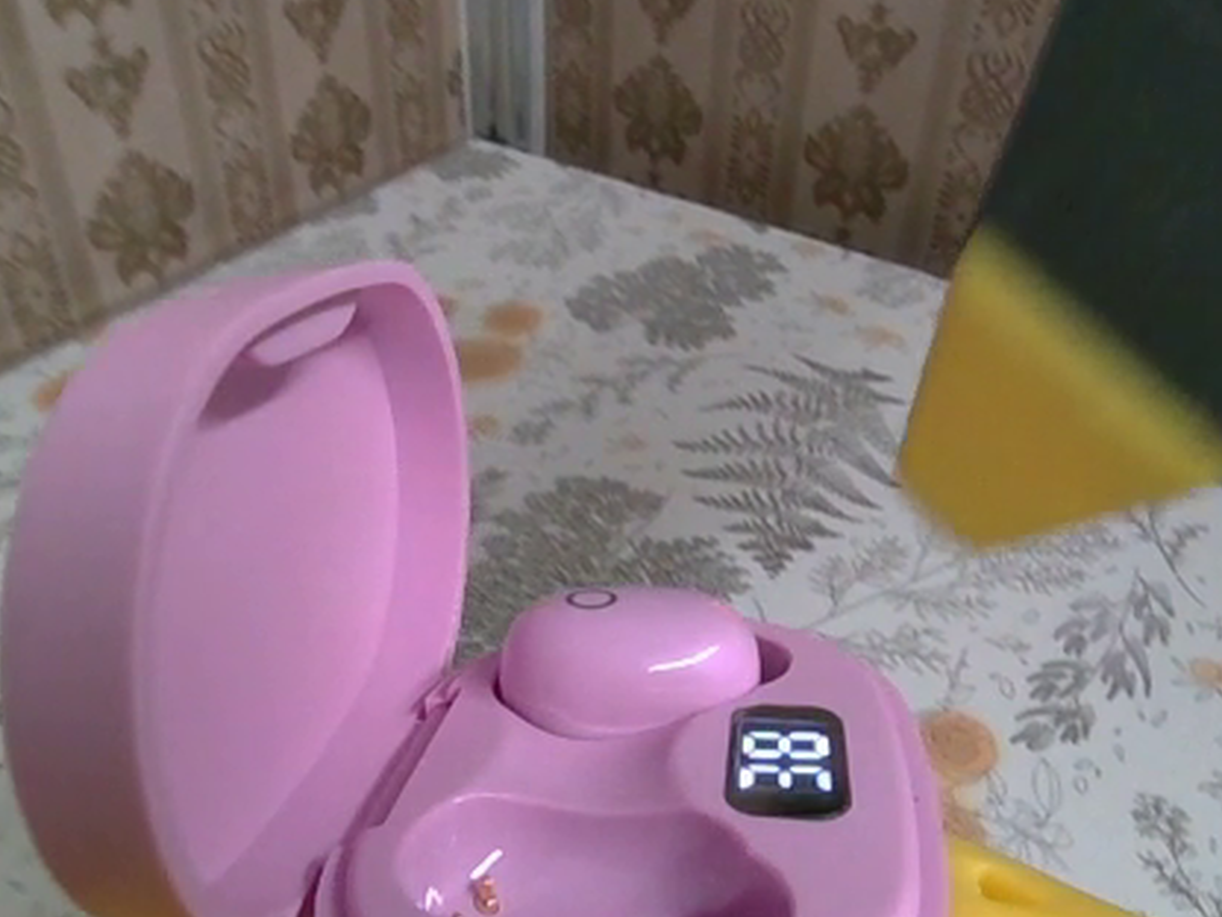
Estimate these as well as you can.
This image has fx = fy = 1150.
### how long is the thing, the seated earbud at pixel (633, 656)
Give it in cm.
2

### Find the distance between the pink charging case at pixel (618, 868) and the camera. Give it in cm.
8

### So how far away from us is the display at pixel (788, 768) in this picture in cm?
8

